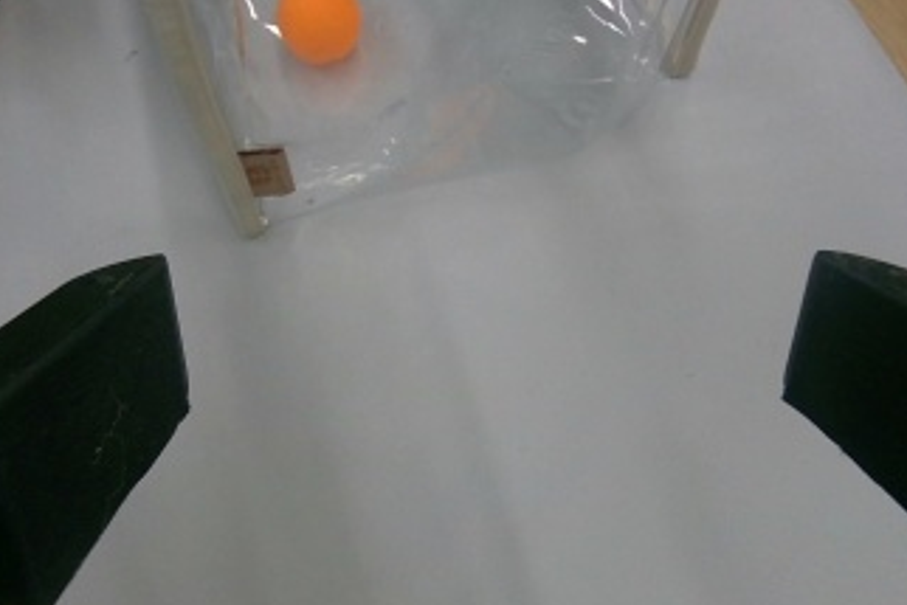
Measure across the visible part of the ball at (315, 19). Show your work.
Real size ≈ 4.0 cm
Edges: (277, 19), (361, 19)
Size in pixels = 361 - 277 = 84 px
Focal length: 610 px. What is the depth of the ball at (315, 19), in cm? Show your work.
Depth = focal length · real size / size in pixels = 610 · 4.0 / 84 = 29.0 cm
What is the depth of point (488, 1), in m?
0.322
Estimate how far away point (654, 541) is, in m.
0.244
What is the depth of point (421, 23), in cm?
31.9
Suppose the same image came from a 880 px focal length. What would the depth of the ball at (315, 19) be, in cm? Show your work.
Depth = focal length · real size / size in pixels = 880 · 4.0 / 84 = 41.9 cm
